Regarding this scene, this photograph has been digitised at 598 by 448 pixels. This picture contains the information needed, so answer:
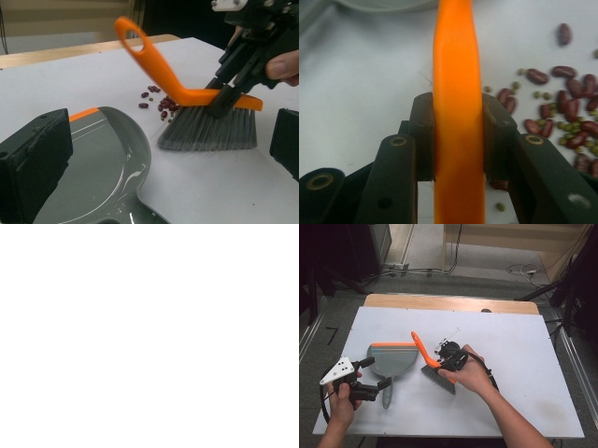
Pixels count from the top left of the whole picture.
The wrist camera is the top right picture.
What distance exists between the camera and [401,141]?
7.3 centimetres

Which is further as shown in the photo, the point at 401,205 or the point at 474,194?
the point at 474,194

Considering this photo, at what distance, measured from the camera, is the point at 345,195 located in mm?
59

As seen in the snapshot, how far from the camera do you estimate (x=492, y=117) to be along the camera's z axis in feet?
0.264

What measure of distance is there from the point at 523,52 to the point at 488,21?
38mm

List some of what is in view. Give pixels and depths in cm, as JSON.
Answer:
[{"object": "small brush", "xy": [458, 70], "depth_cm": 7.7}]

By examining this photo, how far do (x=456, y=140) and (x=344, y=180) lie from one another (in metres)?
0.043

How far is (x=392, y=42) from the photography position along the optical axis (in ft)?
0.574

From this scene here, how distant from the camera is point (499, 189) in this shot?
0.476 ft

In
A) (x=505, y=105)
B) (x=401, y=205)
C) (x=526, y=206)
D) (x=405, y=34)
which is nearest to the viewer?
(x=401, y=205)

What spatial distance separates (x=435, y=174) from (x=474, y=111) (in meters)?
0.031

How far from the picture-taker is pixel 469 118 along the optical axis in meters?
0.083

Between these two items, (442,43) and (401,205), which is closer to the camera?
(401,205)

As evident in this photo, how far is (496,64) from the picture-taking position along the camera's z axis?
15.7 cm

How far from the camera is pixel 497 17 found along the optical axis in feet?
0.530

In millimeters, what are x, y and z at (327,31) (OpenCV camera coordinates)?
(-117, -78, 189)

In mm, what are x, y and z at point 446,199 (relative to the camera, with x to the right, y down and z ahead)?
(-1, 36, 83)

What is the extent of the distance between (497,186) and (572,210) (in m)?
0.103
